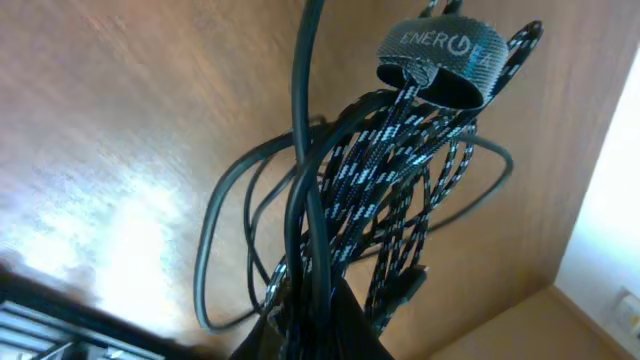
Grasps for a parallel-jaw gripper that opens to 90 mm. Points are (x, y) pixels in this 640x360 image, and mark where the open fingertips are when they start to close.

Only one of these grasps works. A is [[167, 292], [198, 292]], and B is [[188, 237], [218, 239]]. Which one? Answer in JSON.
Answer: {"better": "B", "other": "finger_hits_object"}

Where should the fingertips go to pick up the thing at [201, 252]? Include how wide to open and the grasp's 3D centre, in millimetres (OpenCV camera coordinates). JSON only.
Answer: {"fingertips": [[187, 229], [221, 231]], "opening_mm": 35, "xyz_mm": [-120, 52, 337]}

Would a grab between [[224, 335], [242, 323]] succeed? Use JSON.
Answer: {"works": false, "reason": "misses"}

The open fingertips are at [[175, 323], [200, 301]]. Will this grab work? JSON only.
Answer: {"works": false, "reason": "slips"}

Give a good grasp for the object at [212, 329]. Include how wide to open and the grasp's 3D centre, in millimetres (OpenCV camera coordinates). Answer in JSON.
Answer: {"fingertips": [[195, 328], [220, 308]], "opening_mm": 48, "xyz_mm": [-151, 184, 431]}

